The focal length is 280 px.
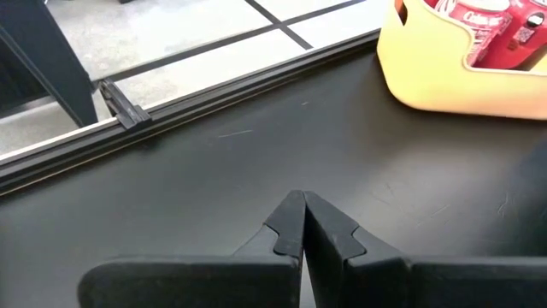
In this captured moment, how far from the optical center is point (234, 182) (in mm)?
271

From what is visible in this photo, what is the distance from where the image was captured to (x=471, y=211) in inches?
10.62

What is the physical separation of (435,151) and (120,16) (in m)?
2.188

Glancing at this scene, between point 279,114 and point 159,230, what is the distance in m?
0.181

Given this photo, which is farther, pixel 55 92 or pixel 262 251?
pixel 55 92

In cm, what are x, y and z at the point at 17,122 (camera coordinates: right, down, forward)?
(-119.3, -15.7, 126.4)

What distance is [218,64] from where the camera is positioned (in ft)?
5.326

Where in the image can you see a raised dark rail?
[171,102]

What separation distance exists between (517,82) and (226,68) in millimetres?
1491

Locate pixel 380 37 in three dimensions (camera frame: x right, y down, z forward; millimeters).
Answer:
(144, -165, 379)

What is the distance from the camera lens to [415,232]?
253 millimetres

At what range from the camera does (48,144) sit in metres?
0.252

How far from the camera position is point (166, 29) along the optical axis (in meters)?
1.798

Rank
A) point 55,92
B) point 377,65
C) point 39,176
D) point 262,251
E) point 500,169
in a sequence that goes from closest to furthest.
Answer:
point 262,251 < point 39,176 < point 500,169 < point 377,65 < point 55,92

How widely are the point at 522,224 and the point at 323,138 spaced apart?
21.0 cm

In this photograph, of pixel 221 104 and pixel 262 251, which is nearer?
pixel 262 251

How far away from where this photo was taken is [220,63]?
1.632 m

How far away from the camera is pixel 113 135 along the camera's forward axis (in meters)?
0.268
